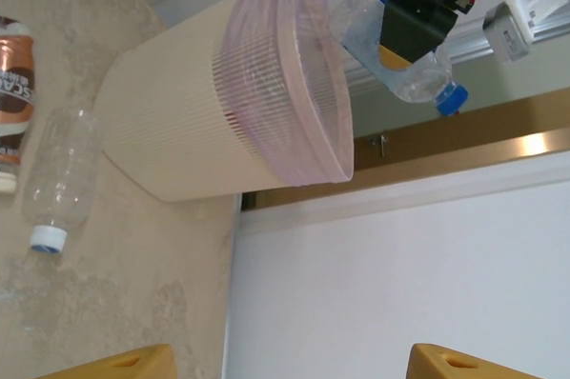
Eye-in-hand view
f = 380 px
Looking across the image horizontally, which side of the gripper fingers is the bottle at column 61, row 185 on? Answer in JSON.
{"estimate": "left"}
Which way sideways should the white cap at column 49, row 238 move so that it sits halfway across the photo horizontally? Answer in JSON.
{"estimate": "right"}
